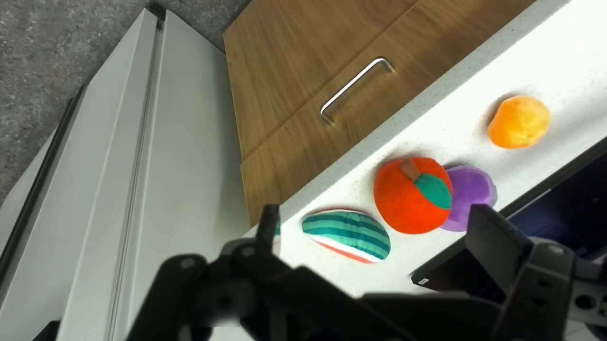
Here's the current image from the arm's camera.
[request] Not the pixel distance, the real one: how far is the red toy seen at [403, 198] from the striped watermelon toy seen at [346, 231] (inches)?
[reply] 3.1 inches
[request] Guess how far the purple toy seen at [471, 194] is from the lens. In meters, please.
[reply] 0.370 meters
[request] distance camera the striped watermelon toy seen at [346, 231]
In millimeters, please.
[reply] 384 millimeters
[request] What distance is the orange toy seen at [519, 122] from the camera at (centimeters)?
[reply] 33.3 centimeters
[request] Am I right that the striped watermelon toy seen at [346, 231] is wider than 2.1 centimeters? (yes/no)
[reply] Yes
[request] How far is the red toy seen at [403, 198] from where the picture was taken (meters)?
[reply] 0.342 meters
